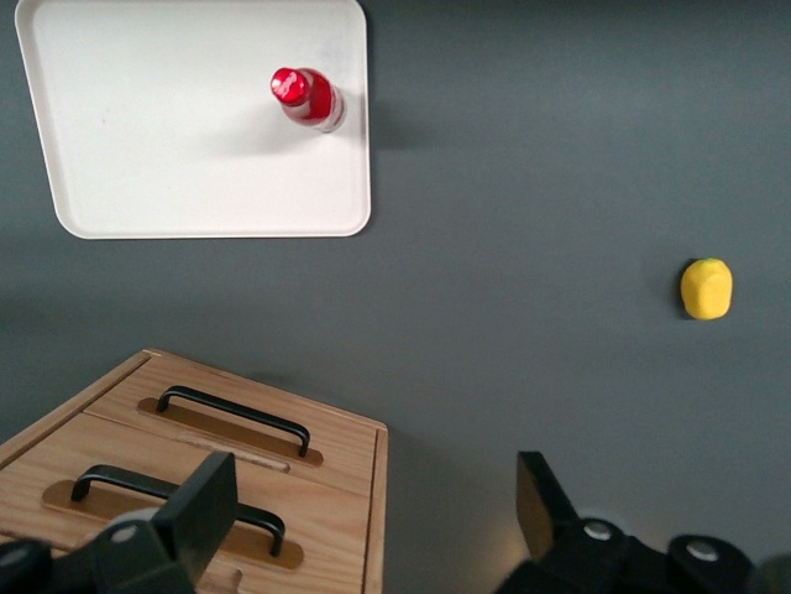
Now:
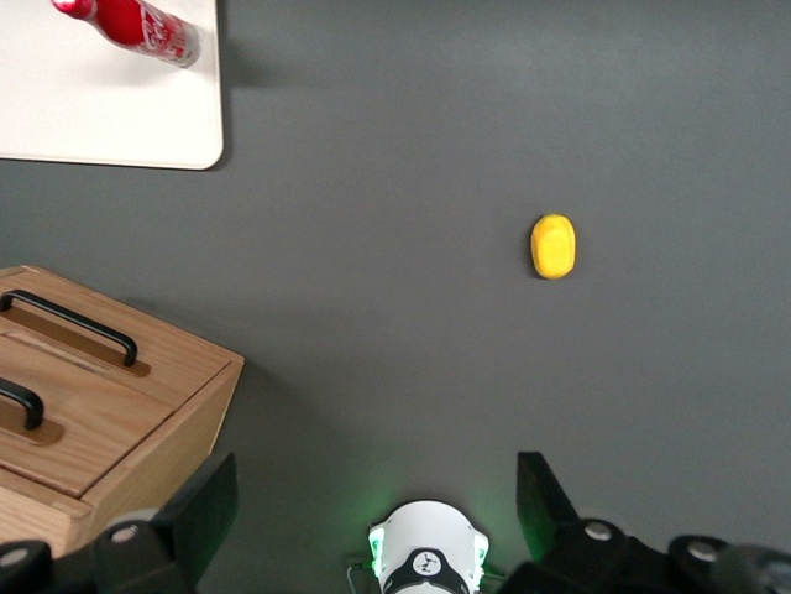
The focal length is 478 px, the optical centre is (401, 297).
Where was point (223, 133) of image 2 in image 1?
[370, 197]
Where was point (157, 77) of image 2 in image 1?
[297, 143]
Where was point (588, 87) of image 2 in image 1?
[738, 133]
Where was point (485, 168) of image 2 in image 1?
[635, 217]
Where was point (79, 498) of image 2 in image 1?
out of view
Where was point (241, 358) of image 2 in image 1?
[382, 425]
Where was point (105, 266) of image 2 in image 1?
[233, 343]
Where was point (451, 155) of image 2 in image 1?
[603, 206]
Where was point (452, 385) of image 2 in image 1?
[598, 430]
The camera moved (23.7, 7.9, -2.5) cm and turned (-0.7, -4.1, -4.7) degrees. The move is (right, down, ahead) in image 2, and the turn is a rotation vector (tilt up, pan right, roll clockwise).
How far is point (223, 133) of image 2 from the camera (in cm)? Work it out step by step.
Same point in image 1: (370, 197)
Lens distortion: small
Without the rotation = (370, 197) rotated by (0.7, 4.1, 4.7) degrees = (413, 190)
Shift in x = 413 - 223 = 190 px
Pixels from centre = 413 - 401 = 12 px
Depth = (focal length × move right - pixels from centre × move ahead) / shift = (478 × 23.7 - 12 × (-2.5)) / 190 = (11328.6 - (-30)) / 190 = 11358.6 / 190 = 59.8 cm
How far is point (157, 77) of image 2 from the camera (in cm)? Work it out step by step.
Same point in image 1: (297, 143)
Lens distortion: small
Without the rotation = (297, 143) rotated by (0.7, 4.1, 4.7) degrees = (345, 132)
Shift in x = 345 - 157 = 188 px
Pixels from centre = 345 - 401 = -56 px
Depth = (focal length × move right - pixels from centre × move ahead) / shift = (478 × 23.7 - (-56) × (-2.5)) / 188 = (11328.6 - 140) / 188 = 11188.6 / 188 = 59.5 cm
